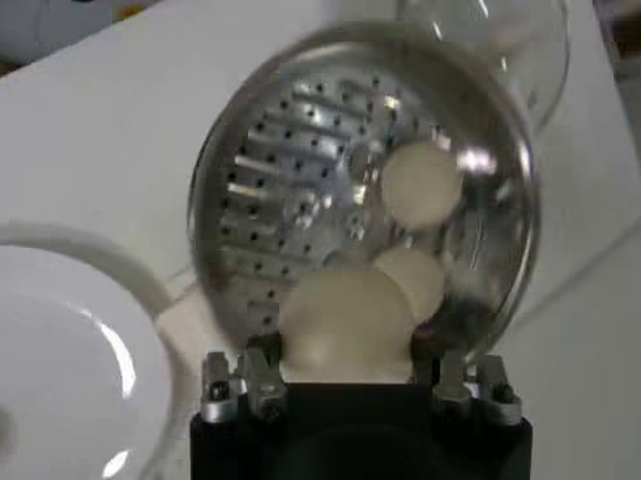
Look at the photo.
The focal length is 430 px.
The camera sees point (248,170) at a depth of 0.358 m.
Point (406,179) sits 0.367 m from the camera.
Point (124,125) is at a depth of 0.457 m.
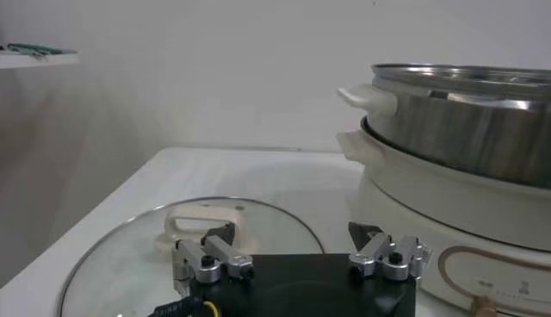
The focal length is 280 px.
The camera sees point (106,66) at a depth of 0.615 m.
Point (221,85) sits 0.629 m from the camera.
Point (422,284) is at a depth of 0.287 m.
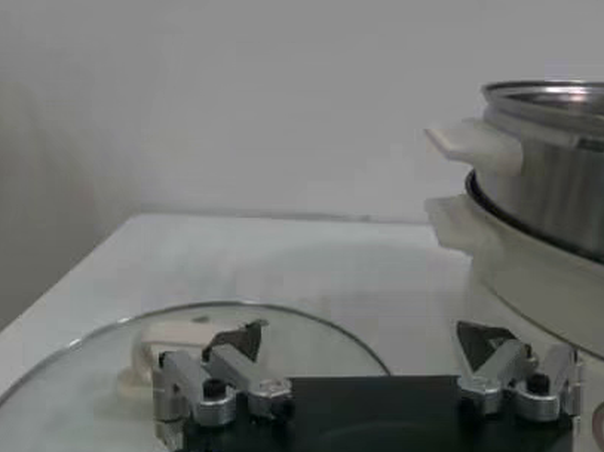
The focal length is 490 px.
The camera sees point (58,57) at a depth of 0.637 m.
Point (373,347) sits 0.422 m from the camera.
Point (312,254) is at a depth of 0.589 m.
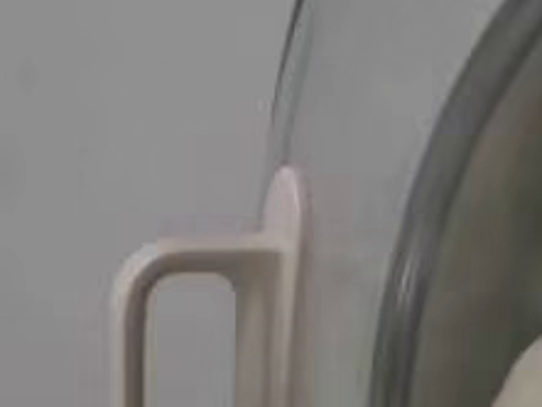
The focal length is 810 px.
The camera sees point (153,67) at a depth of 0.537 m.
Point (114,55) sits 0.532 m from the camera.
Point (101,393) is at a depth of 0.511 m.
